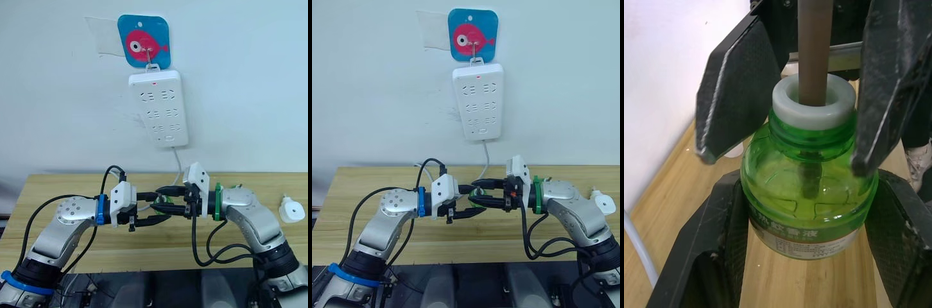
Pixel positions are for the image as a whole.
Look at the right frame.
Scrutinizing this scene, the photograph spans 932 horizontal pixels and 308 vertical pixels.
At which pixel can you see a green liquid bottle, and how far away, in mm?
[809, 193], 65 mm

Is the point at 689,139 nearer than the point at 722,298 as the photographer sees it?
No

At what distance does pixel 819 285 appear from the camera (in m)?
0.239

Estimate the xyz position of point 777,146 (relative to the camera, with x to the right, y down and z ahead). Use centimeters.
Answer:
(0.0, -0.2, 6.7)

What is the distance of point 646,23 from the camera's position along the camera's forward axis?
1.105 feet

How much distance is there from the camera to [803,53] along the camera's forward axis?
5.8 cm

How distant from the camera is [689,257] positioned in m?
0.058

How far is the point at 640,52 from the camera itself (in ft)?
1.088

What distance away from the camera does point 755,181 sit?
69 millimetres

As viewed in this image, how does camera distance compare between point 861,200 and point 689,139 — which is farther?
point 689,139

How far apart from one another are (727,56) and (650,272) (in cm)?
25.4

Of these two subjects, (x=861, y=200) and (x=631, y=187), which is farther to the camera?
(x=631, y=187)

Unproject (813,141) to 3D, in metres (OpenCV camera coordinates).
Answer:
(0.009, -0.003, 0.062)

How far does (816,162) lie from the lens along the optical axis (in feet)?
0.211

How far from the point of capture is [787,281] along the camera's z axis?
9.52 inches

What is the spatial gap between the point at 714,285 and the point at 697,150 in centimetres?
3.3

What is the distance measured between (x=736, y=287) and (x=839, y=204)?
35mm
